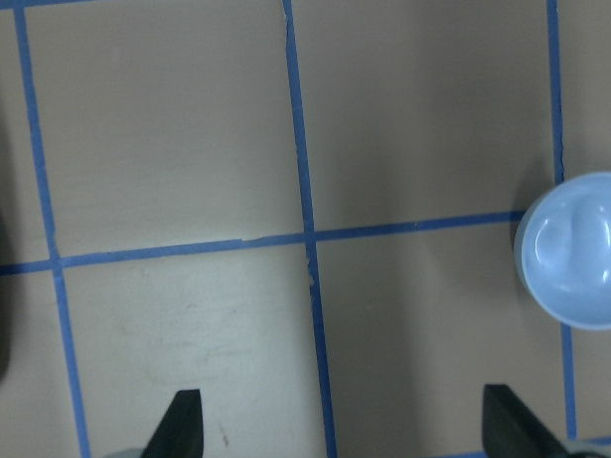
what's the real distance the surface at <514, 76> to the surface at <374, 85> Answer: approx. 0.131 metres
what's the real distance the surface at <529, 57> to the surface at <5, 148> Answer: approx. 0.493 metres
what's the real distance the surface at <74, 290> to the surface at <265, 426> Answer: approx. 0.227 metres
Work out how far the surface at <374, 85> is from the camera's viewpoint. Answer: approx. 0.429 metres
From where this photo was taken, how far away is the surface at <529, 57>? Answer: approx. 0.430 metres
From this vantage point, how far off is the surface at <265, 426>? Answer: approx. 0.451 metres
Does the surface at <74, 290> fall at a range of less than 1 metre from the camera? Answer: yes
